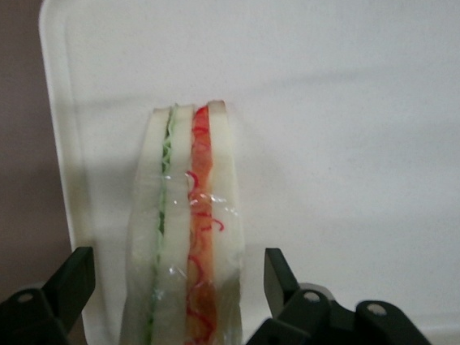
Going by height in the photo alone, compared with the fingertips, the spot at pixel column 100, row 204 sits higher.
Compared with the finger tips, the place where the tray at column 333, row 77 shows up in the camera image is higher.
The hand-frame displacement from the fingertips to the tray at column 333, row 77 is 3.8 in right, 3.7 in up and 2.3 in forward.
